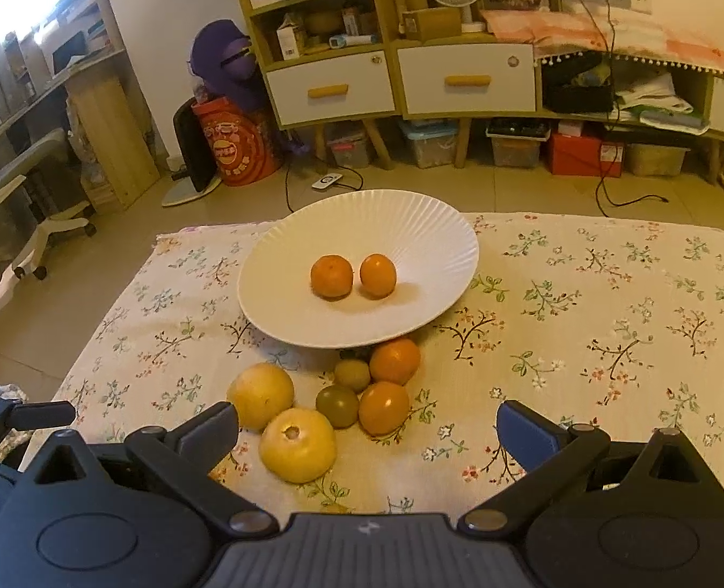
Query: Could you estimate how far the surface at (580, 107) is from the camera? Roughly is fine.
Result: 87 cm
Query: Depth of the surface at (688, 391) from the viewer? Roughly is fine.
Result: 21 cm
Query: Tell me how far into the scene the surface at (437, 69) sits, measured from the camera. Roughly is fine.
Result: 93 cm
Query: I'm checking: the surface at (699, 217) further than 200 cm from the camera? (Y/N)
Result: N
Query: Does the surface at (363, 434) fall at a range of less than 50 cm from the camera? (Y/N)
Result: Y
